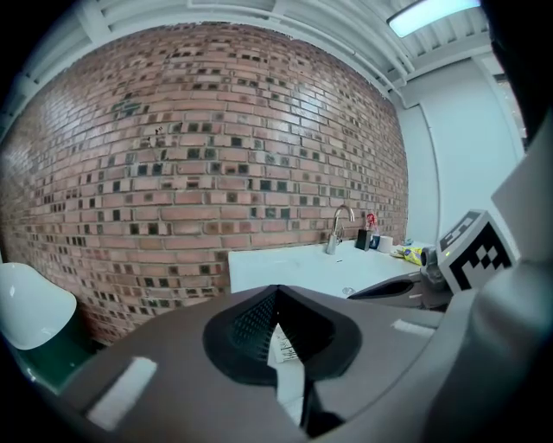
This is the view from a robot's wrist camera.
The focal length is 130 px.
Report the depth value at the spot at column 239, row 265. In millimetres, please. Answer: Its depth is about 473mm.
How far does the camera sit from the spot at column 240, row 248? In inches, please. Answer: 21.5in, roughly.
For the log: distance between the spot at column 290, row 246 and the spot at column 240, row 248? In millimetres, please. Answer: Close to 241mm.
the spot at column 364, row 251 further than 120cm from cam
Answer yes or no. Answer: no
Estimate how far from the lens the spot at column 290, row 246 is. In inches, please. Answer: Somewhere near 24.8in.
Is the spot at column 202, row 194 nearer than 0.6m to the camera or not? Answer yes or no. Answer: yes
